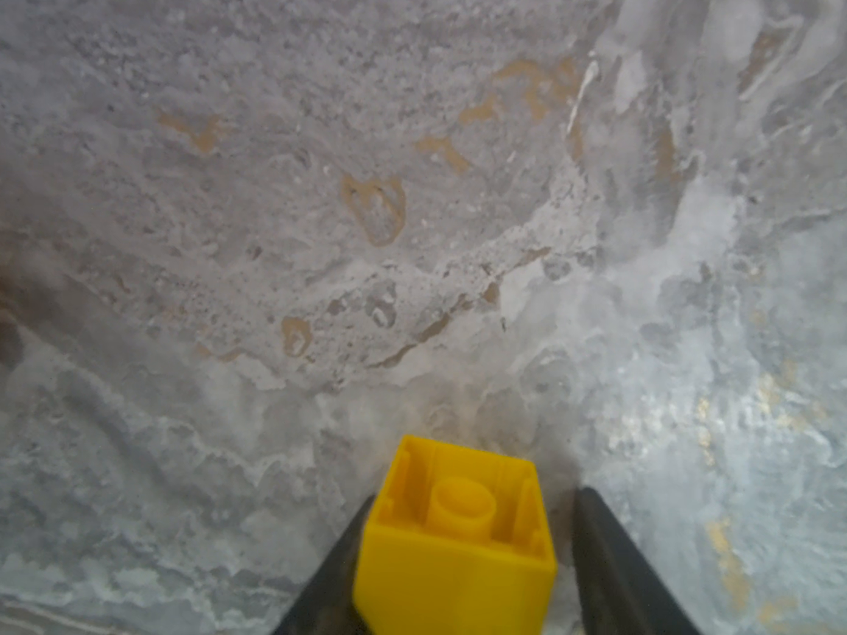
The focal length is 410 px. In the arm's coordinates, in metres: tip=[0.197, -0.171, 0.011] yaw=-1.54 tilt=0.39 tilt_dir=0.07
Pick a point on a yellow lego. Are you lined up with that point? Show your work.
Yellow lego: pixel (457, 562)
Where the gripper would land: (476, 518)
Offset right in the picture ≈ -0.003 m
Offset up in the picture ≈ 0.011 m, ignoring height (the point only appears below the landing spot because of the viewpoint)
Picture right, in the arm's axes = (cos(yaw), sin(yaw)) = (cos(-1.54), sin(-1.54)) = (0.031, -1.000)
Picture up, in the arm's axes = (-sin(yaw), cos(yaw)) = (1.000, 0.031)
Move = offset right × picture right + offset up × picture up = -0.003 × (0.031, -1.000) + 0.011 × (1.000, 0.031) = (0.011, 0.003) m
Goal = tip + move = (0.197, -0.171) + (0.011, 0.003) = (0.208, -0.168) m
Length of the move = √(0.011² + 0.003²) = 0.011 m
Lined up (within 0.02 m)? 0.011 < 0.02, so yes
